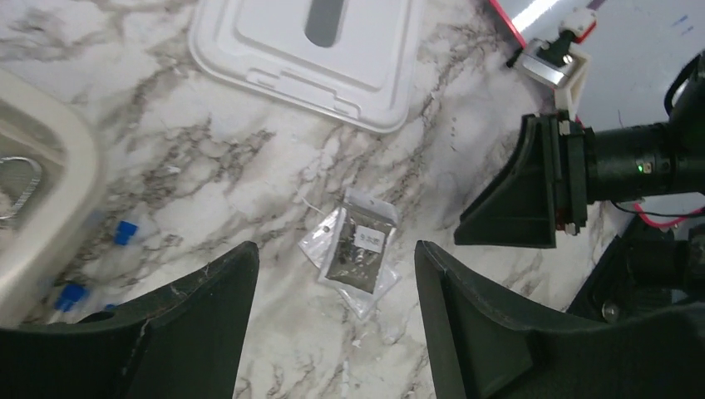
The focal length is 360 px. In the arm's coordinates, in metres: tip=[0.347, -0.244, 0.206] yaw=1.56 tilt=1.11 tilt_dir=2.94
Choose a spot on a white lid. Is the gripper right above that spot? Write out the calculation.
White lid: at (346, 79)
Where the gripper would land: (271, 264)
Gap right in the image ≈ 0.061 m
Gap up in the image ≈ 0.179 m
Image right, in the arm's axes = (cos(yaw), sin(yaw)) = (cos(1.56), sin(1.56)) = (0.011, 1.000)
Image up, in the arm's axes = (-sin(yaw), cos(yaw)) = (-1.000, 0.011)
Move = gap right × image right + gap up × image up = 0.061 × (0.011, 1.000) + 0.179 × (-1.000, 0.011) = (-0.178, 0.063) m
Target = tip + move = (0.347, -0.244) + (-0.178, 0.063) = (0.169, -0.181) m
Length of the move = √((-0.178)² + 0.063²) = 0.189 m
Lined up (within 0.02 m)? 0.189 ≥ 0.02, so no
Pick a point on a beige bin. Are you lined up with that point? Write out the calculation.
Beige bin: at (47, 135)
Where the gripper would land: (271, 264)
Gap right in the image ≈ -0.120 m
Gap up in the image ≈ 0.050 m
Image right, in the arm's axes = (cos(yaw), sin(yaw)) = (cos(1.56), sin(1.56)) = (0.011, 1.000)
Image up, in the arm's axes = (-sin(yaw), cos(yaw)) = (-1.000, 0.011)
Move = gap right × image right + gap up × image up = -0.120 × (0.011, 1.000) + 0.050 × (-1.000, 0.011) = (-0.051, -0.119) m
Target = tip + move = (0.347, -0.244) + (-0.051, -0.119) = (0.296, -0.363) m
Length of the move = √((-0.051)² + (-0.119)²) = 0.129 m
Lined up (within 0.02 m)? 0.129 ≥ 0.02, so no
